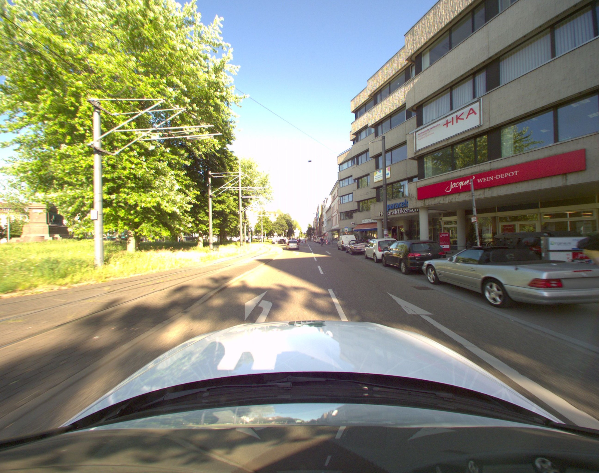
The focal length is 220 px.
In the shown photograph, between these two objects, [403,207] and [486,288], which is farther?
[403,207]

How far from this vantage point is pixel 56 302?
5.41m

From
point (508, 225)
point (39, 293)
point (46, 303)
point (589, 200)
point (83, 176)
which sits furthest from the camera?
point (508, 225)

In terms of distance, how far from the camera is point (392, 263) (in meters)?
11.0

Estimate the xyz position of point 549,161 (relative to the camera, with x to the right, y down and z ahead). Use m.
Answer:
(11.52, -3.40, 10.51)

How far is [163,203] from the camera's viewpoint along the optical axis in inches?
469

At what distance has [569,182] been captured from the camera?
395 inches

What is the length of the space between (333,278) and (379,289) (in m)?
2.10

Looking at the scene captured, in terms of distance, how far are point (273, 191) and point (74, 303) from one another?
4782 cm

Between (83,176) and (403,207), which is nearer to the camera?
(83,176)

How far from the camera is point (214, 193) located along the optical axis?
2312 centimetres

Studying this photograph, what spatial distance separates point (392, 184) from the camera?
25718mm

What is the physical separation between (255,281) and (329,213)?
72.8 metres

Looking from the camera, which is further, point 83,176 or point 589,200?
point 589,200

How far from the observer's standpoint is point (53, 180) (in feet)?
43.0

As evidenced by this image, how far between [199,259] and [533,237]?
674 inches

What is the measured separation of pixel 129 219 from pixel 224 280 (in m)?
9.03

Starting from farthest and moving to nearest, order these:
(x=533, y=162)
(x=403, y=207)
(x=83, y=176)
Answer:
(x=403, y=207), (x=83, y=176), (x=533, y=162)

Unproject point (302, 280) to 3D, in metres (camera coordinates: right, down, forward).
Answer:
(-0.04, 1.62, 8.13)

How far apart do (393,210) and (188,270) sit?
21538mm

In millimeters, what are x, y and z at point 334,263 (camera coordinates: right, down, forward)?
(1882, 1677, 13586)

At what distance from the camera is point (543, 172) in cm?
1071

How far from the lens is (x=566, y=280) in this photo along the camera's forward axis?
13.8 ft
